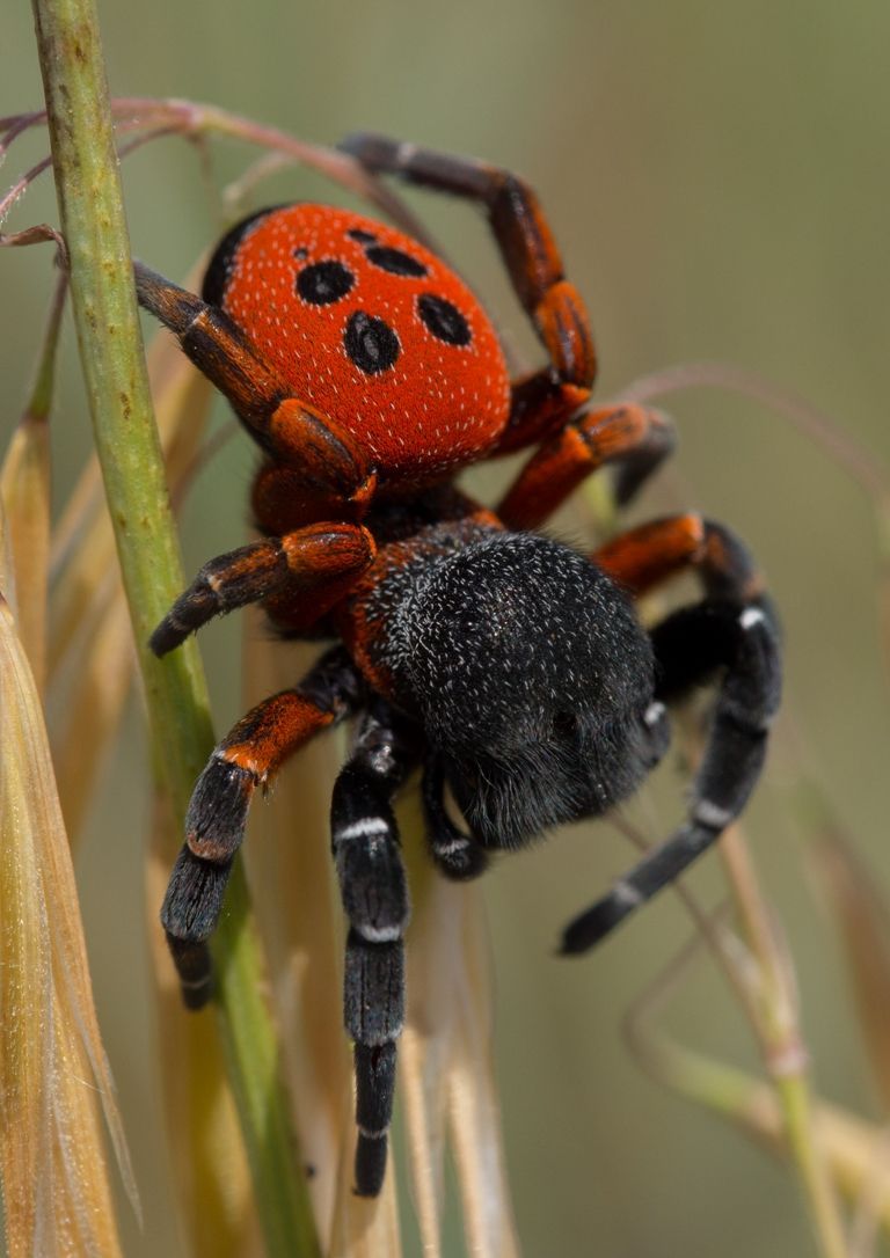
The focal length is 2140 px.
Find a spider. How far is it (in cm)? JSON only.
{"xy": [446, 580], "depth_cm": 3.8}
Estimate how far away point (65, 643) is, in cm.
3.7
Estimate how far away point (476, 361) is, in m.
0.040
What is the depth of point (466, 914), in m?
0.038
